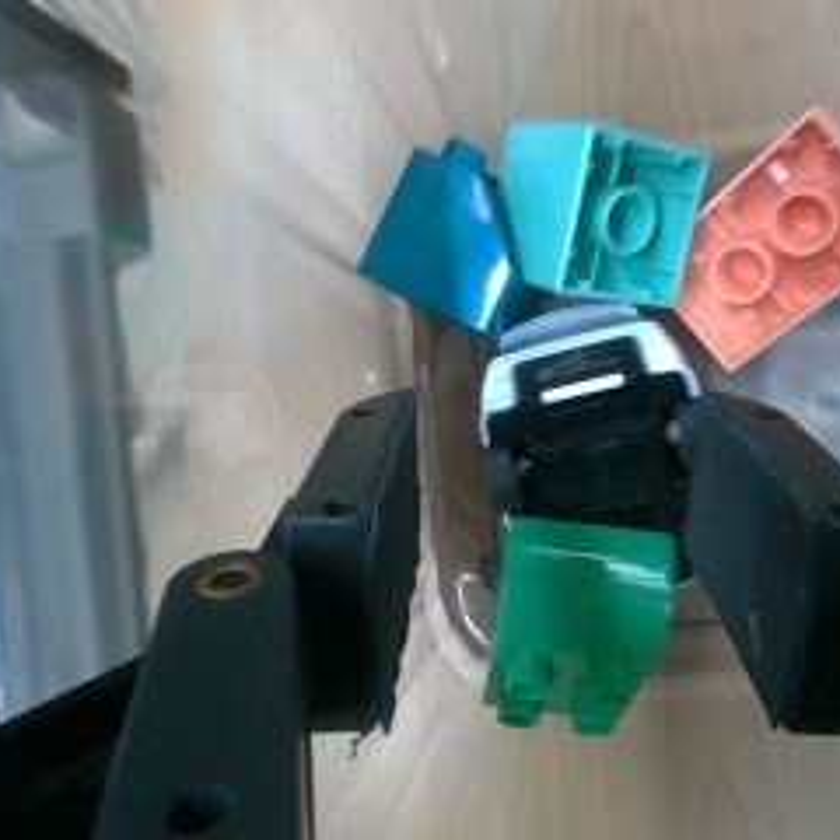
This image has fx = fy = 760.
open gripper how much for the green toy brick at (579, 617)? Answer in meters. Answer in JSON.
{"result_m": 0.031}

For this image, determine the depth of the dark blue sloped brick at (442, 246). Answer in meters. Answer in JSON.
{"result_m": 0.152}

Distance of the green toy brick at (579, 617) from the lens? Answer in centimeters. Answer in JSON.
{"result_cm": 13.9}

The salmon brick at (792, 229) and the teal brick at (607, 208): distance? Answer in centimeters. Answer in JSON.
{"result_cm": 4.3}

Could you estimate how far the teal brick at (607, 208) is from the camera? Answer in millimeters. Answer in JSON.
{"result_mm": 148}

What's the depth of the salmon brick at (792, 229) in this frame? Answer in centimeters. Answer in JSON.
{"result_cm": 15.9}

